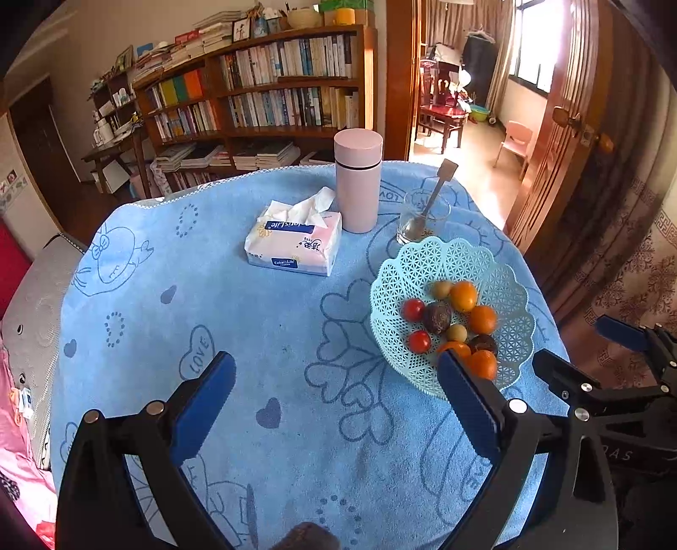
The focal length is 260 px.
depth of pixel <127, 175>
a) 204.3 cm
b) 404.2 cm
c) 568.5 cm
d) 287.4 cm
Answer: a) 204.3 cm
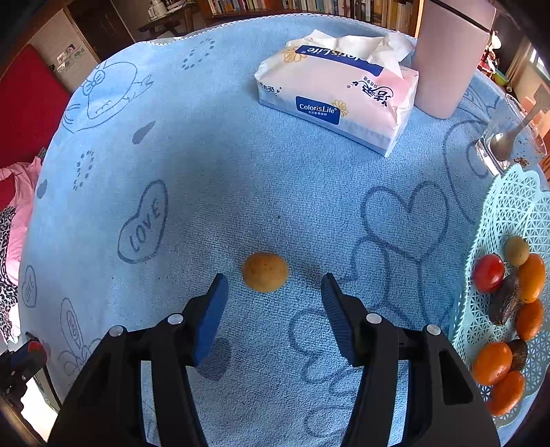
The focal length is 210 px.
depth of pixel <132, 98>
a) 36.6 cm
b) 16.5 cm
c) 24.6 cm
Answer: c) 24.6 cm
